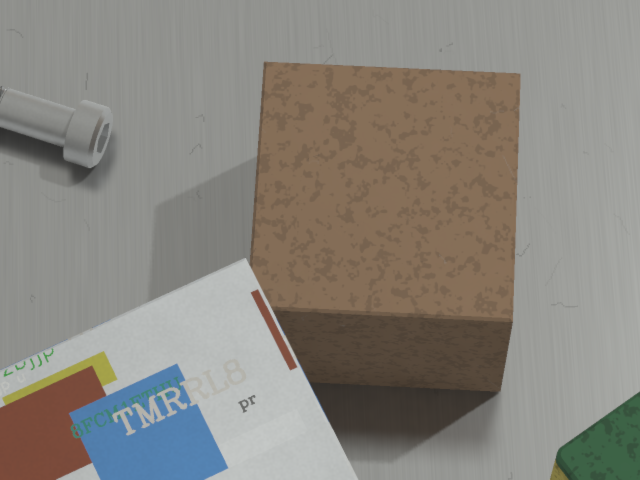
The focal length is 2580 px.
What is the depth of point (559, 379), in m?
0.734
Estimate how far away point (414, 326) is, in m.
0.682
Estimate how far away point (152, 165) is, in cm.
75.9
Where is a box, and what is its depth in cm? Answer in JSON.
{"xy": [389, 221], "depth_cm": 68.4}
